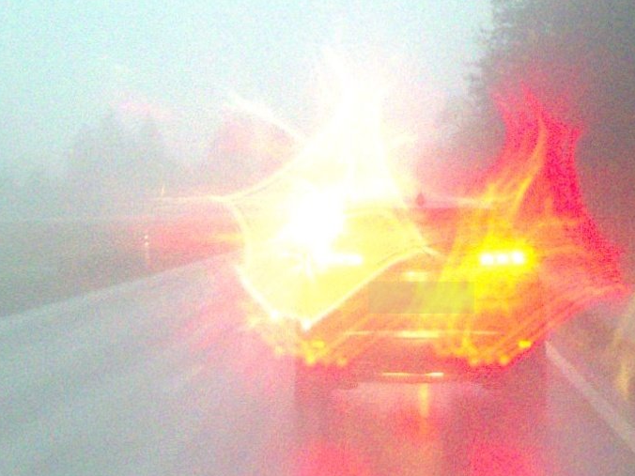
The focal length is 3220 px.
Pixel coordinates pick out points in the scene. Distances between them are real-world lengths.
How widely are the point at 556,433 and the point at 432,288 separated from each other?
1251mm

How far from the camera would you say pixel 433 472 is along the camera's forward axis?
69.7ft

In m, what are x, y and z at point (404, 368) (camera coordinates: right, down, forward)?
(0.57, 0.86, 21.27)

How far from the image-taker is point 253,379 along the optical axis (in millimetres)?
21219

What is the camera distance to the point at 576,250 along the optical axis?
69.7ft

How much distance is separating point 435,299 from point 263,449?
1.49 metres

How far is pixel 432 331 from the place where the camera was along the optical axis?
21.1m

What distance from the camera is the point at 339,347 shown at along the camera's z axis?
835 inches

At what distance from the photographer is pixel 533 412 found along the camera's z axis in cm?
2112

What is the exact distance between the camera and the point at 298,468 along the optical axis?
21.3m

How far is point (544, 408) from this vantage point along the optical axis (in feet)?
69.6

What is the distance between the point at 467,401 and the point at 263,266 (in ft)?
5.27

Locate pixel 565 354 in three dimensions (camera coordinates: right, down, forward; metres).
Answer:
(1.63, 0.76, 21.17)

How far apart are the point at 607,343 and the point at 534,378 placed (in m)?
0.54

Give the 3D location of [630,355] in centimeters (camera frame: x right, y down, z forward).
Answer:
(207, 77, 2120)

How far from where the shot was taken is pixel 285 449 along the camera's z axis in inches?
832

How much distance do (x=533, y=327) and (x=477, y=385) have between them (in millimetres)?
532

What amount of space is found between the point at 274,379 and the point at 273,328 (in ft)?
1.12
